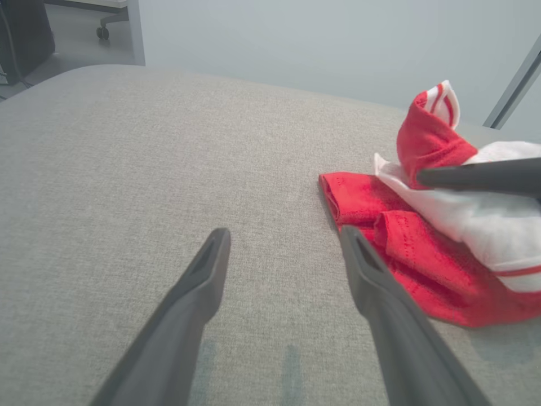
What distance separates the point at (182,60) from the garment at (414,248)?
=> roughly 0.74m
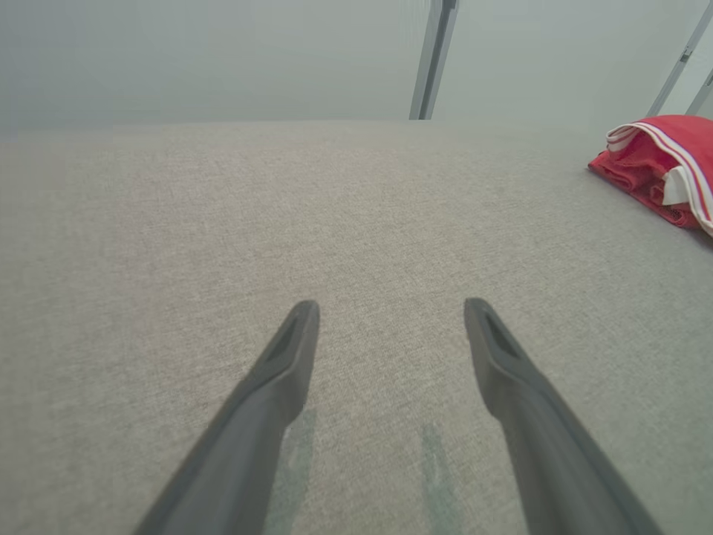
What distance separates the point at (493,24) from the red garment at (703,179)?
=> roughly 0.59m
